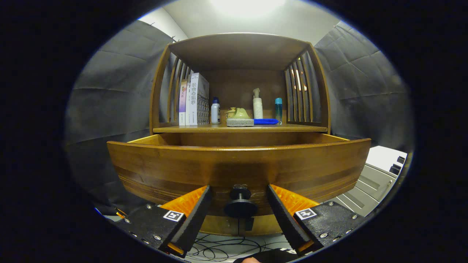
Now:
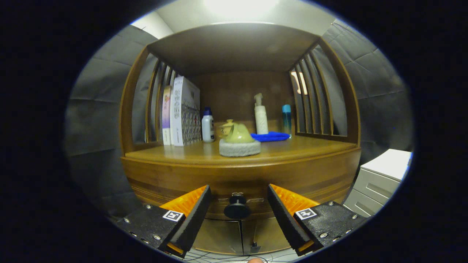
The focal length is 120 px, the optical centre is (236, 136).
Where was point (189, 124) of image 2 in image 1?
[201, 109]
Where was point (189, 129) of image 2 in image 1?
[201, 113]
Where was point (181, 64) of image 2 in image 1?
[194, 61]
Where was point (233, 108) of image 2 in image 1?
[236, 98]
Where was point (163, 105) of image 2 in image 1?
[181, 94]
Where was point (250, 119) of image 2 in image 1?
[250, 108]
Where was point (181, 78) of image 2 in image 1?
[197, 74]
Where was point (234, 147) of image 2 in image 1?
[236, 120]
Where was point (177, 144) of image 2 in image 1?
[192, 123]
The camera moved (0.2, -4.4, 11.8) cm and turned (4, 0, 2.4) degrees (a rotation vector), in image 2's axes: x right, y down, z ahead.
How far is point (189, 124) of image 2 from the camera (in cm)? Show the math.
In image 1: (201, 109)
Lens distortion: too large to triangulate
Depth by eye ≈ 36.6 cm
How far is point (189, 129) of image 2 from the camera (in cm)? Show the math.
In image 1: (201, 113)
Lens distortion: small
Corrected for the turn = (201, 113) rotated by (-4, 0, -2.4) degrees = (201, 123)
Shift in x = 201 - 189 = 12 px
Pixels from centre = 201 - 236 = -35 px
Depth = (focal length · move right - pixels from centre · move ahead) / shift = (120 · 0.2 - (-35) · 11.8) / 12 = (24 - (-413)) / 12 = 437 / 12 = 36.4 cm
